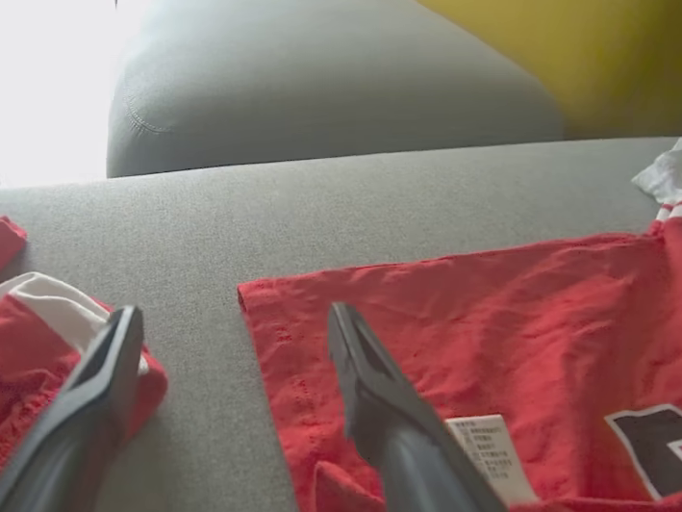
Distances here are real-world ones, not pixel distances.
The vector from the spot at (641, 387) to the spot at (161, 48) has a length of 60 cm.
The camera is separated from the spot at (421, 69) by 61 cm.
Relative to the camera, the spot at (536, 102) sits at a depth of 66 cm.
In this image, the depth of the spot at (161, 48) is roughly 58 cm.
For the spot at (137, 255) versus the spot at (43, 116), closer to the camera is the spot at (137, 255).
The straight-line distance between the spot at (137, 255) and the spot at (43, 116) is 113 cm.
